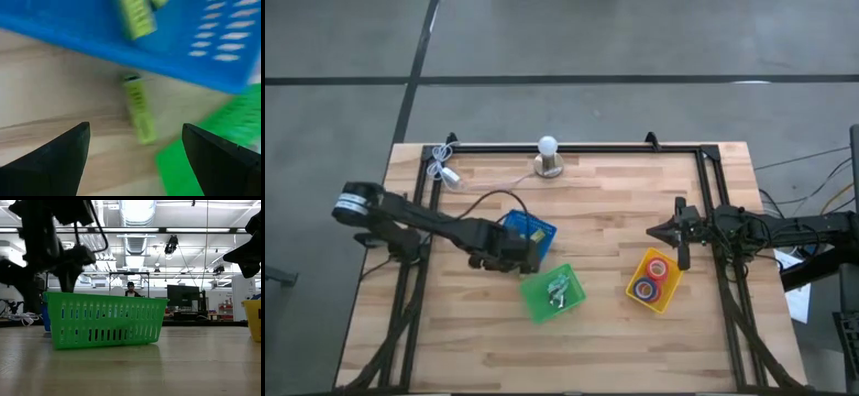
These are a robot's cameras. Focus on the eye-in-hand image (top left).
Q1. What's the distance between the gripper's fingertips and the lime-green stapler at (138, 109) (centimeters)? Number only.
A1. 4.7

